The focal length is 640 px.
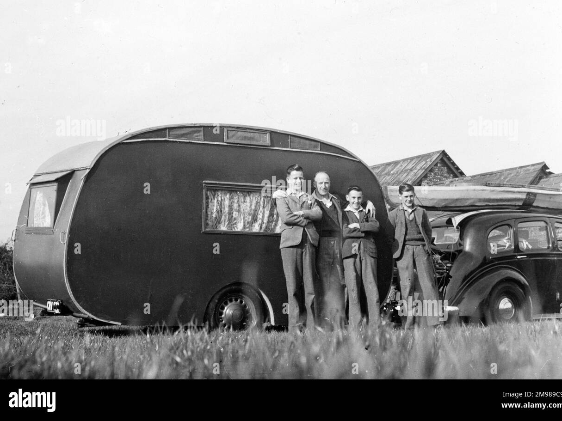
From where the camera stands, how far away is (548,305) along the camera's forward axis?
8751 mm

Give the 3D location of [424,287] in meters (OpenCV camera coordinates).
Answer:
(1.76, 0.94, 7.78)

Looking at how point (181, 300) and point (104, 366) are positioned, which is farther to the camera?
point (181, 300)

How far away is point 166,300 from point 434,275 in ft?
10.8

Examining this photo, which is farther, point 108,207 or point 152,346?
point 108,207

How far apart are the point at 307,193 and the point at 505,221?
2.97 meters

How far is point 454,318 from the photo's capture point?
8.14 metres

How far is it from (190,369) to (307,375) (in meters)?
0.90

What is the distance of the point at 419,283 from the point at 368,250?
0.85m

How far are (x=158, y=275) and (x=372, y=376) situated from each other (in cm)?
333

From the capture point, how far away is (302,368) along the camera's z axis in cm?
486

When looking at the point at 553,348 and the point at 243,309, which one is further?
the point at 243,309

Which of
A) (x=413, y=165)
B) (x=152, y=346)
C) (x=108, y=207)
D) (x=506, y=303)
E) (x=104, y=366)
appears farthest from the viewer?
(x=413, y=165)

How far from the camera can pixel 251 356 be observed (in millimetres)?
5213

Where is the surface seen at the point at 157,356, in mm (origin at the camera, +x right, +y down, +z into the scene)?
(-992, 1178, 5118)

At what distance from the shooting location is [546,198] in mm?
9662

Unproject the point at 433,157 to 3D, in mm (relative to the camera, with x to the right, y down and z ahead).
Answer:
(4299, -1490, 17933)

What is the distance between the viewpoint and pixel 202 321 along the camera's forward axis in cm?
742

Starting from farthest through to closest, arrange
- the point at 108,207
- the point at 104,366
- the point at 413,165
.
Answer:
the point at 413,165 > the point at 108,207 > the point at 104,366

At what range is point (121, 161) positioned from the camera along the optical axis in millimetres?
7289

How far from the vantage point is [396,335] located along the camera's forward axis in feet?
19.3

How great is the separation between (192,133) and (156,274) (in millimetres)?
1775

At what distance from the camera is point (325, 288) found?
7746 millimetres
